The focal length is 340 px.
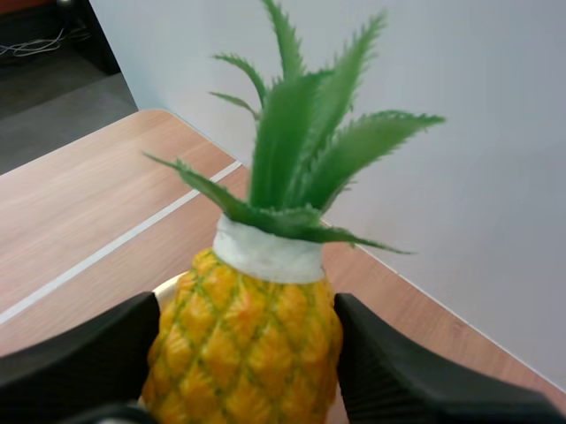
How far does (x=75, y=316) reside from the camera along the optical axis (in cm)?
34.5

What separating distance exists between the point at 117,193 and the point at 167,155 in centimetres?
9.3

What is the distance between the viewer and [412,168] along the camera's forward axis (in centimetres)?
27.3

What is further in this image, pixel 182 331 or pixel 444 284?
pixel 444 284

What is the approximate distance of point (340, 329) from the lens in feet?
0.341

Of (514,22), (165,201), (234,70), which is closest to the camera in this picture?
(514,22)

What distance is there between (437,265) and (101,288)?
34.6 cm

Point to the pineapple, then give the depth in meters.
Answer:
(246, 340), 0.083 meters

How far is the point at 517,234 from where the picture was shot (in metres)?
0.240

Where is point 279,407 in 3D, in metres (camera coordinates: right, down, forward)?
(-0.002, 0.047, 0.084)

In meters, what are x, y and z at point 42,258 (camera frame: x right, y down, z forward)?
(-0.279, 0.049, 0.389)

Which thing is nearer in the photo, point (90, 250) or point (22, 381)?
point (22, 381)

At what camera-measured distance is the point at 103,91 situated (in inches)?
76.38

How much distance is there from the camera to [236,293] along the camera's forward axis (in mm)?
88

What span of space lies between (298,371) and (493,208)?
21.8 centimetres

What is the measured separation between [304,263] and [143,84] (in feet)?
2.013

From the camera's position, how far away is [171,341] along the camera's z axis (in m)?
0.088

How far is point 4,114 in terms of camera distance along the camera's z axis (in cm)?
178.9
